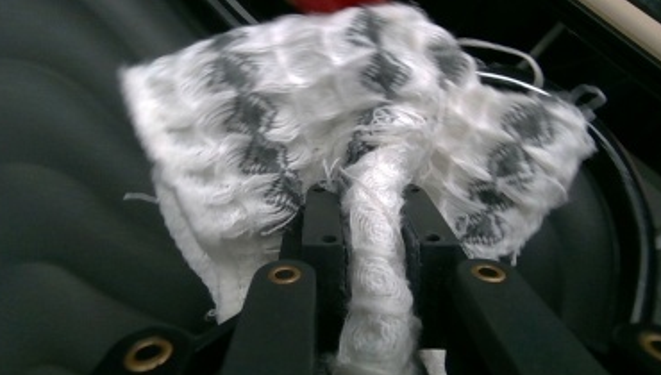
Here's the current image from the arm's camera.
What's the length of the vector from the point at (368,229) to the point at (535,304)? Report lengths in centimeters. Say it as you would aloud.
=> three centimetres
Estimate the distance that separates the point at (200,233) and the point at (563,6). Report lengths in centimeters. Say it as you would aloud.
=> ninety-nine centimetres
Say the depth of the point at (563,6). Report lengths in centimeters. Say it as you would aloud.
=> eighty-three centimetres
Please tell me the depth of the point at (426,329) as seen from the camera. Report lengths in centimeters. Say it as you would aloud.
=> eight centimetres
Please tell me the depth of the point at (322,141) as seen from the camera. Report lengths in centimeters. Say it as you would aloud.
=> ten centimetres
